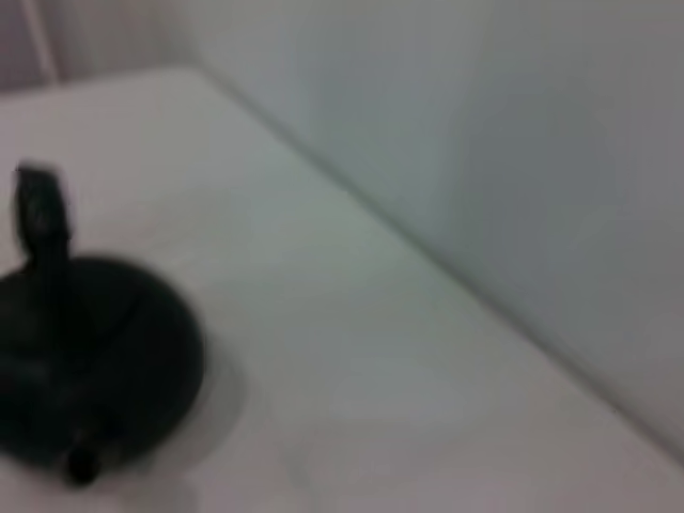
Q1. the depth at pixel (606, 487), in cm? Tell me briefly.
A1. 33.9 centimetres from the camera.

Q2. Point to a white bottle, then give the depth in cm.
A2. I can't find the white bottle in this picture.

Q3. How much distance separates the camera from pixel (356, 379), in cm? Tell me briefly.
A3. Close to 38.9 centimetres.

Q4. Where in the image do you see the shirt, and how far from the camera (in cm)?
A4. No shirt in view, so I can't say.

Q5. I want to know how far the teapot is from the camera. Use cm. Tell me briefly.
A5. Roughly 30.7 centimetres from the viewpoint.

